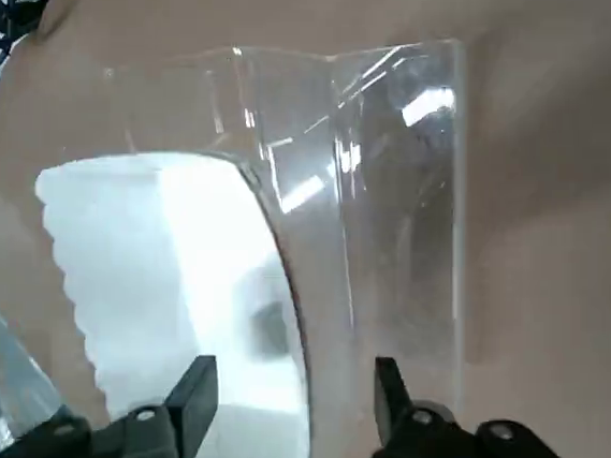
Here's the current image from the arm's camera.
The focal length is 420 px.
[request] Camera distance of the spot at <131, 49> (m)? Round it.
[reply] 0.35 m
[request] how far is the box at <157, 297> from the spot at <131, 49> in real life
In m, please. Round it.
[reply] 0.24 m
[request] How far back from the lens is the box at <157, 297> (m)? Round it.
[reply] 0.21 m
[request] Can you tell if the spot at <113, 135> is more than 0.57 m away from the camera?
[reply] No
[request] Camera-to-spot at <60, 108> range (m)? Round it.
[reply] 0.41 m
